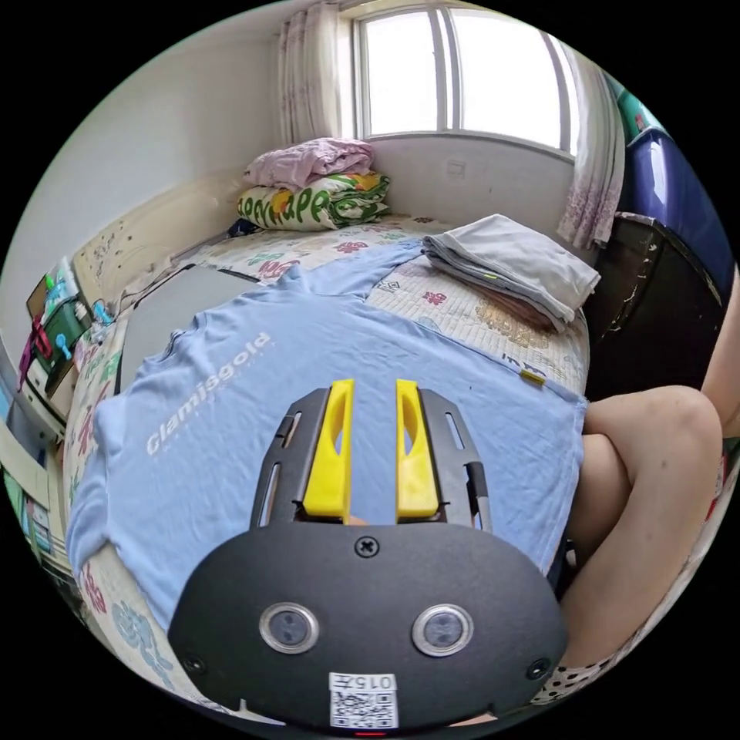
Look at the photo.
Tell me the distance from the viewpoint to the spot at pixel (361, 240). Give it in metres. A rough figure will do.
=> Looks like 0.81 metres.
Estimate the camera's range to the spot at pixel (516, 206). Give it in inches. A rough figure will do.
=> Roughly 31 inches from the viewpoint.
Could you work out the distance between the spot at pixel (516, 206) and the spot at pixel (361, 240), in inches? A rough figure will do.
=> It comes to 34 inches.
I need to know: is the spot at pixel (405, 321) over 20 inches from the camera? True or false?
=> False
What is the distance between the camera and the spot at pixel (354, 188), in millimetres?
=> Roughly 943 millimetres from the viewpoint.
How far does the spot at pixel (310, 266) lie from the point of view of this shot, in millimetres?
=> I'd estimate 616 millimetres.
